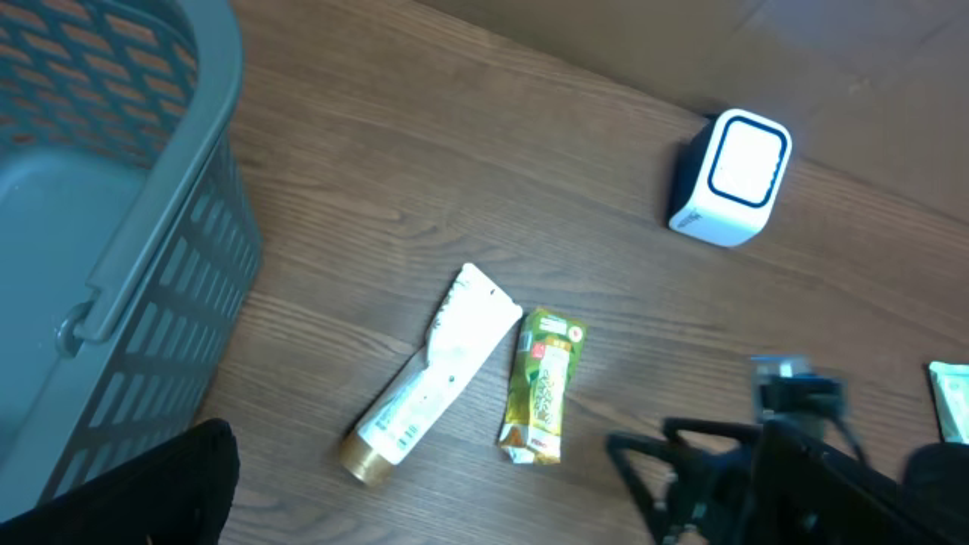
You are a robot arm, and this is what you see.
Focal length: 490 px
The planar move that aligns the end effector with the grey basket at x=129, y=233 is 5.6 inches left and 0.0 inches up.
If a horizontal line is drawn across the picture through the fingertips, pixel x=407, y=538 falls below it.
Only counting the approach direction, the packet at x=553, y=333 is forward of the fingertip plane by 12.4 inches.
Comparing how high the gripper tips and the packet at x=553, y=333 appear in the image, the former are lower.
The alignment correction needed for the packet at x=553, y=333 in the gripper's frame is 2.4 inches right and 7.0 inches down.
